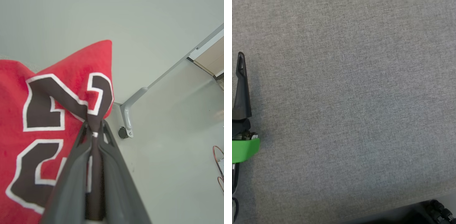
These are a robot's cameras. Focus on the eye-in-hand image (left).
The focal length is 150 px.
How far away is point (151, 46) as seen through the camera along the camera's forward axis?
0.61 m

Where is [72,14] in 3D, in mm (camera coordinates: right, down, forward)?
(-119, -296, 447)

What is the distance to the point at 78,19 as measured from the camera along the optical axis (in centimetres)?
46.3

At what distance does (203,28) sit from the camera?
0.59 meters

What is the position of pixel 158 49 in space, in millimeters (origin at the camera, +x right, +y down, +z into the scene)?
(183, -246, 630)

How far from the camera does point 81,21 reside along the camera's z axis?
474 millimetres

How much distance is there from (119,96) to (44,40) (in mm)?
471

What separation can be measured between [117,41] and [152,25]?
126 millimetres

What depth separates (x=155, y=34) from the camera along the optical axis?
0.58m

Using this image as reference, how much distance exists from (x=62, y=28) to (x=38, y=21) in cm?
7.7

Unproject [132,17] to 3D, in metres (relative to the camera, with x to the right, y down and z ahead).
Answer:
(0.067, -0.309, 0.509)

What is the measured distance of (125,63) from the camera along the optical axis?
0.66 m

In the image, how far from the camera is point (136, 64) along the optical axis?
670 mm

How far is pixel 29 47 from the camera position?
1.619ft

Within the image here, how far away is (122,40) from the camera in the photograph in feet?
1.88
